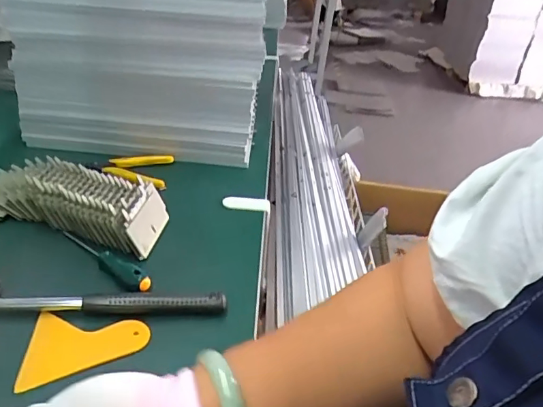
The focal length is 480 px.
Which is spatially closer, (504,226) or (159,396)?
(504,226)

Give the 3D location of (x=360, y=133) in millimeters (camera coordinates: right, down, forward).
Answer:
(197, -158, 1078)

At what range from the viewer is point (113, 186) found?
1.781 feet

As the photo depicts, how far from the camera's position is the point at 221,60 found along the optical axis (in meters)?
0.637

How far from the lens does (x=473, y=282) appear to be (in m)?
0.262

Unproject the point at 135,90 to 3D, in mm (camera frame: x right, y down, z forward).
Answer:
(-188, -157, 652)

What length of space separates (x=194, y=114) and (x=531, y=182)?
49.5 centimetres

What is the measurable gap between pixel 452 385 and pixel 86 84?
1.960ft

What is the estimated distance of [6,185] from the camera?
542 millimetres

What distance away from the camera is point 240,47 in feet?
2.061

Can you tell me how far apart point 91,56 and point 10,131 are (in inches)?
10.01

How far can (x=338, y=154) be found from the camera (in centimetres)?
115.4

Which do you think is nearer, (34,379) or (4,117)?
(34,379)

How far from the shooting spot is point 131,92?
0.651 m

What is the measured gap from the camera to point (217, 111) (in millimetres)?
666

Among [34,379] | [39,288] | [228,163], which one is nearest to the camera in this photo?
[34,379]

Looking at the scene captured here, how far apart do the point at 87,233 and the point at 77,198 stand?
0.131ft

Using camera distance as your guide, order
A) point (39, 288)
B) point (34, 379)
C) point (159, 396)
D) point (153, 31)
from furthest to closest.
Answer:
point (153, 31) → point (39, 288) → point (34, 379) → point (159, 396)

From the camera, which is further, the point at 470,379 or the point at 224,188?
the point at 224,188

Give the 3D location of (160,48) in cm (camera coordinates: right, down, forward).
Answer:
(-14.4, -20.1, 61.2)

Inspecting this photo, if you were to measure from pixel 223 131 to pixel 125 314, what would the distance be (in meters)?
0.324

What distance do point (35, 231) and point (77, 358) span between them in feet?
0.659

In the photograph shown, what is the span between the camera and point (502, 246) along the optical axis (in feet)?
0.840
